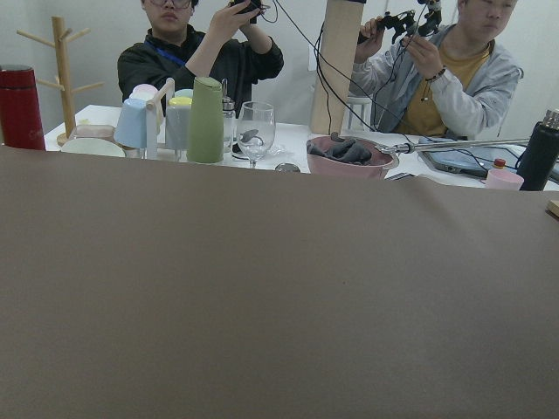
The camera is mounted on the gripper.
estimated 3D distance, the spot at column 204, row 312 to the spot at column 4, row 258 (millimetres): 225
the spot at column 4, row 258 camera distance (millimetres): 426
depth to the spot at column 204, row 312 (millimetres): 394
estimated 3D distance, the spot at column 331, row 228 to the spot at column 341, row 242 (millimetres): 36
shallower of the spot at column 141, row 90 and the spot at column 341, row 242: spot at column 341, row 242
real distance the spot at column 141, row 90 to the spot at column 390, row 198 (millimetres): 582
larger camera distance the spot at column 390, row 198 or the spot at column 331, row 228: spot at column 390, row 198
